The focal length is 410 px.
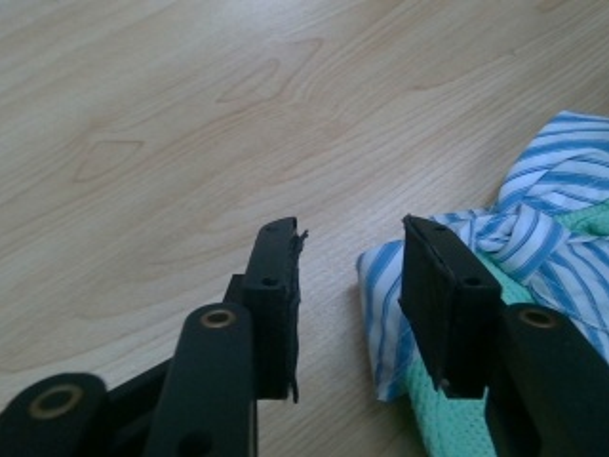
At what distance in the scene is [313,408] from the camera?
0.459 ft

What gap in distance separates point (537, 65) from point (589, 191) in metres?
0.084

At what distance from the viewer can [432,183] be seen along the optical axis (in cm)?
17.4

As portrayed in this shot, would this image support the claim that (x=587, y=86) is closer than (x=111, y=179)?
No

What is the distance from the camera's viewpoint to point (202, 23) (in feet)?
0.666

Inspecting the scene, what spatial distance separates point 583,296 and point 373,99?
115 mm

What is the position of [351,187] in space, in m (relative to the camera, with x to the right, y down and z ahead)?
(0.019, -0.017, 0.172)

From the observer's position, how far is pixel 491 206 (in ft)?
0.560

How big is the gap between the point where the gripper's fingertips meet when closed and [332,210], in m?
0.056

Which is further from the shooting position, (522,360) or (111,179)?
(111,179)

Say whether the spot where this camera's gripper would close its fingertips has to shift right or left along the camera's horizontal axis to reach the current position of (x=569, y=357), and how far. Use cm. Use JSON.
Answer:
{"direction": "right", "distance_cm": 2.7}

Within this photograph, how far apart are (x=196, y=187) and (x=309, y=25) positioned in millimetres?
102

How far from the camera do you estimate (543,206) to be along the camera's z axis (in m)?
0.152

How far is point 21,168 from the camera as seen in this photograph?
0.170 meters

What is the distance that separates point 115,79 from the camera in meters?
0.189

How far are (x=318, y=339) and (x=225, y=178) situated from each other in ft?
0.247

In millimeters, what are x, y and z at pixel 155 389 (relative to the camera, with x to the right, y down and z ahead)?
(-24, 26, 67)

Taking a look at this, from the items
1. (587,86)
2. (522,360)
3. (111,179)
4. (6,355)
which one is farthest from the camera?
(587,86)

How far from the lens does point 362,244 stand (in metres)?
0.163

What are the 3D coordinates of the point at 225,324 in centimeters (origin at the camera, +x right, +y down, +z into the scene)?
(-1.3, 1.6, 6.8)

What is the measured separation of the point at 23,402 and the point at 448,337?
6.5 cm

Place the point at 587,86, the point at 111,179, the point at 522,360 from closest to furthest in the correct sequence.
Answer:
the point at 522,360 → the point at 111,179 → the point at 587,86

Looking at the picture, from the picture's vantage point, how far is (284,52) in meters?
0.198

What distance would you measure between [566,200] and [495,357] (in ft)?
0.362

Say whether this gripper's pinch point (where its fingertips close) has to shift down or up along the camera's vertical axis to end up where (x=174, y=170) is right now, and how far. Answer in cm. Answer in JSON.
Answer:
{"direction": "up", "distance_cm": 3.2}

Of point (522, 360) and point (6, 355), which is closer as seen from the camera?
point (522, 360)

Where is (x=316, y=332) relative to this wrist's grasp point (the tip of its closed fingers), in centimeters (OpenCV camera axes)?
(-0.6, 3.0, 3.6)
